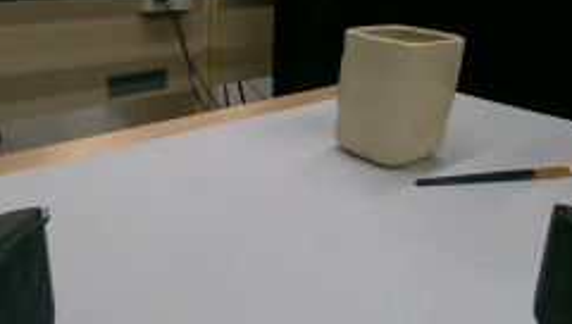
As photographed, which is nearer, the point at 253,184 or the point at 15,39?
the point at 253,184

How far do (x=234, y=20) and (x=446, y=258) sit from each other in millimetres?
1528

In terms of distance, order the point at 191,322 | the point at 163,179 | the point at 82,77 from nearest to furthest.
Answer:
the point at 191,322, the point at 163,179, the point at 82,77

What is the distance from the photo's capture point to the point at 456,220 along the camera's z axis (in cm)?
38.0

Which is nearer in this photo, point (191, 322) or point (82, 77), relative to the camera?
point (191, 322)

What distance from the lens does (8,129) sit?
81.43 inches

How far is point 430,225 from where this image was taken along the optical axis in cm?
37.2

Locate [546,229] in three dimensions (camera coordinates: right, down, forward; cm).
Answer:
(18.1, 4.8, 37.7)

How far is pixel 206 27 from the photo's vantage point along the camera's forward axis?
169.0cm

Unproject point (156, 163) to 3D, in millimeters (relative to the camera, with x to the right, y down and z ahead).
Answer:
(-113, 1, 441)

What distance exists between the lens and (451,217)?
15.14 inches

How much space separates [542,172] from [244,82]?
1.47 metres

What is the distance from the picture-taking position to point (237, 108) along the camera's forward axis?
669 millimetres

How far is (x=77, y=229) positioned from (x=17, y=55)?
1202 mm

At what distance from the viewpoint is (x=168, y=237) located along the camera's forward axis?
0.33 m

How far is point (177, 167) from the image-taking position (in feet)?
1.42

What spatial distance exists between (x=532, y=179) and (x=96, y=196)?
1.185 feet

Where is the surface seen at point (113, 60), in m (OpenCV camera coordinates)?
(-0.518, -0.302, 1.524)

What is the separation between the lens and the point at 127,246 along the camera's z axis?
0.32 m

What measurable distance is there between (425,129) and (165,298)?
27.9 centimetres

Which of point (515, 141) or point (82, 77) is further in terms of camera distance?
point (82, 77)

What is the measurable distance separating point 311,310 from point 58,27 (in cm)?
135.6

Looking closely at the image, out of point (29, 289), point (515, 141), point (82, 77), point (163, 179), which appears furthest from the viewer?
point (82, 77)
